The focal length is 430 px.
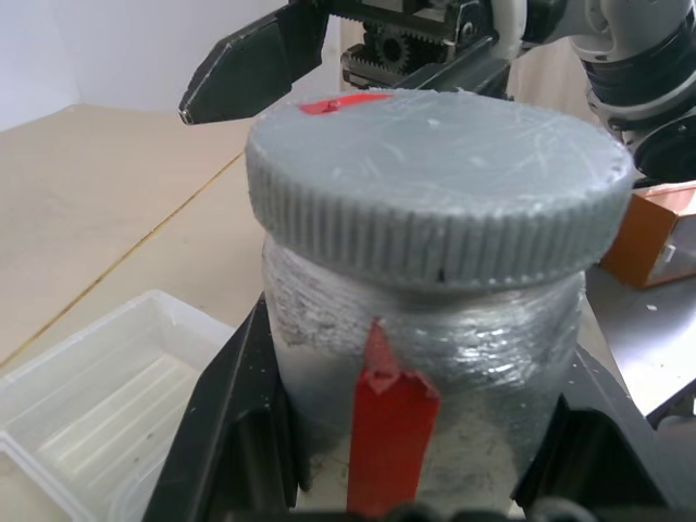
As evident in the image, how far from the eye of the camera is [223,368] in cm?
6.7

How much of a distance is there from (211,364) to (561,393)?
53mm

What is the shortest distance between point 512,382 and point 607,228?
2.3cm

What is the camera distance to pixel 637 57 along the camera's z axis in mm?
223

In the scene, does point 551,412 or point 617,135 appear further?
point 617,135

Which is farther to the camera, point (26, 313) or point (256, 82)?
point (26, 313)

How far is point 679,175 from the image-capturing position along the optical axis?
268 mm

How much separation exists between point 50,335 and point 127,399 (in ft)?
0.274

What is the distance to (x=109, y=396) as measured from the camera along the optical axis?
0.748 feet

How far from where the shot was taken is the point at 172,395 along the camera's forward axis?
0.753ft

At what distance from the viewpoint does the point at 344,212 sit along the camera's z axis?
0.051 meters

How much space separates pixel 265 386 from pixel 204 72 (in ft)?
0.346

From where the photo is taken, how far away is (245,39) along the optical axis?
13.6 cm

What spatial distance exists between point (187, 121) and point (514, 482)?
121 mm

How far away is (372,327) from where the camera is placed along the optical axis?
2.16 inches

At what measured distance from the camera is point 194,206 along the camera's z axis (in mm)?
415

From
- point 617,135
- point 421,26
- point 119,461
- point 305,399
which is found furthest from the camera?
point 617,135

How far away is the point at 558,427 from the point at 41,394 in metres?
0.256

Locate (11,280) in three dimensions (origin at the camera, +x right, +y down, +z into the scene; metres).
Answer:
(-0.253, 0.012, 0.317)

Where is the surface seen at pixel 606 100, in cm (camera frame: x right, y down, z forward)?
(15.5, -9.8, 25.3)

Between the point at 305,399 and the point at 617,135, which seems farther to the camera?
the point at 617,135

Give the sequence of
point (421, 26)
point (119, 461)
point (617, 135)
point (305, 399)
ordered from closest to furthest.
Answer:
point (305, 399)
point (421, 26)
point (119, 461)
point (617, 135)

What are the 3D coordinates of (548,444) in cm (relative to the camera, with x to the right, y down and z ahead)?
(3.0, 2.7, 6.3)
